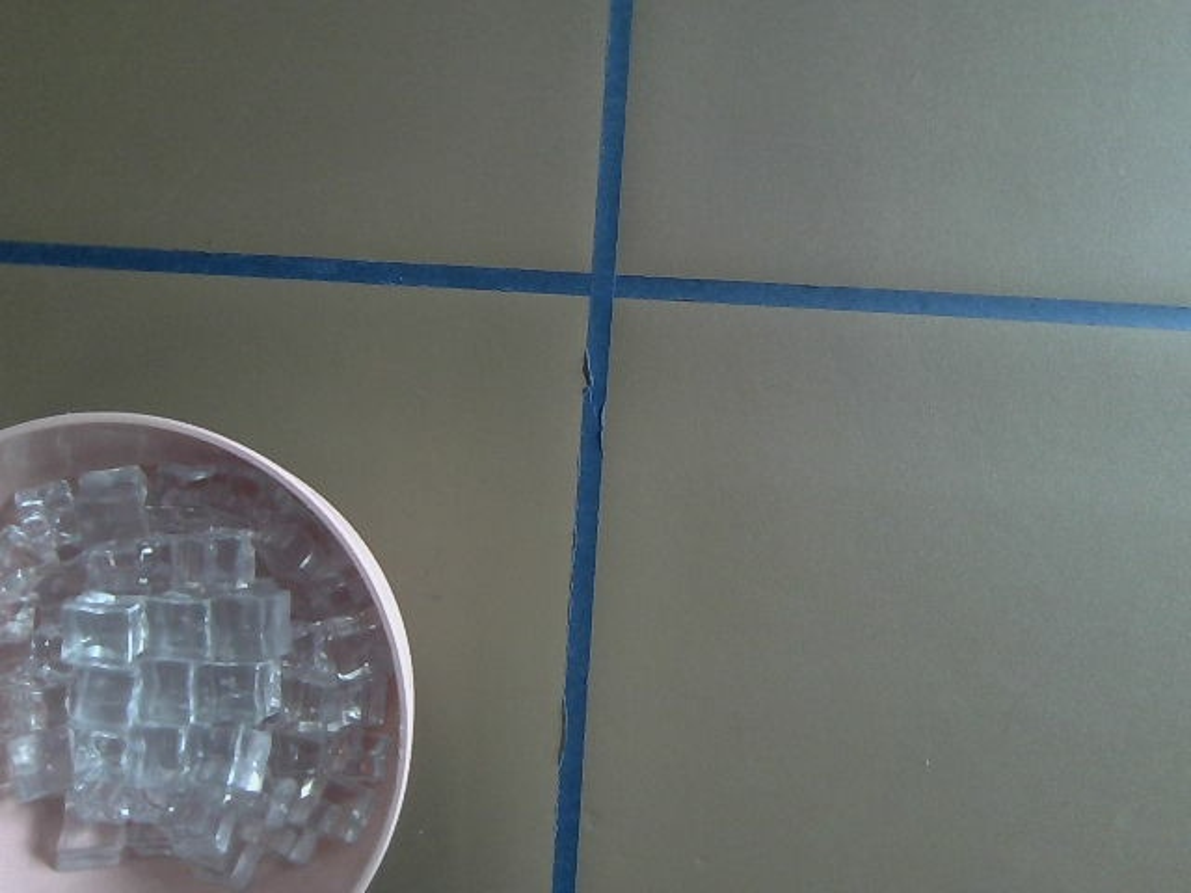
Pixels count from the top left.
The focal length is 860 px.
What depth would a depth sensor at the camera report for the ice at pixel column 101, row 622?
0.316 m
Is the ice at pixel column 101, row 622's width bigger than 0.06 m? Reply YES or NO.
NO
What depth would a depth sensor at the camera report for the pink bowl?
0.298 m
